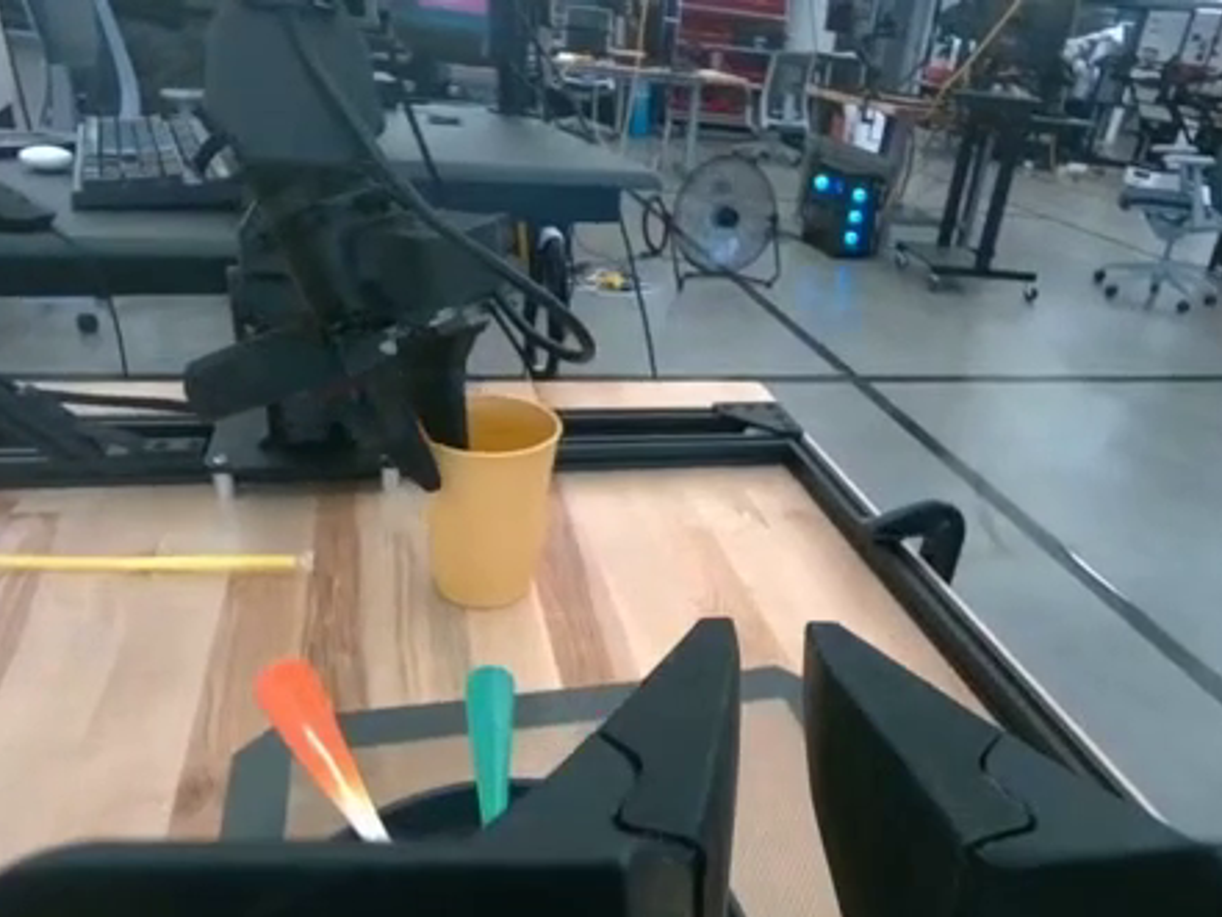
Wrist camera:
Pulled directly away from the camera, would the green utensil near (491,696) lead the way ahead of the cup?
A. yes B. no
B
After a 180-degree roll of the camera about its lens axis, is the green utensil near (491,696) pictured to the left or right of the orange utensil near (286,688)?
A. left B. right
A
Taking error as where the robot ended minus where it should be, in image x increasing rightward: if it should be at the cup but ended at the orange utensil near (286,688), is the error positive or negative?
A. negative B. positive
A
Which of the orange utensil near (286,688) or the cup could the wrist camera touch with a shorter straight move?
A. the cup B. the orange utensil
B
Would the orange utensil near (286,688) have a smaller row number than the cup in an image array where row 0 is the top?
A. yes B. no
B
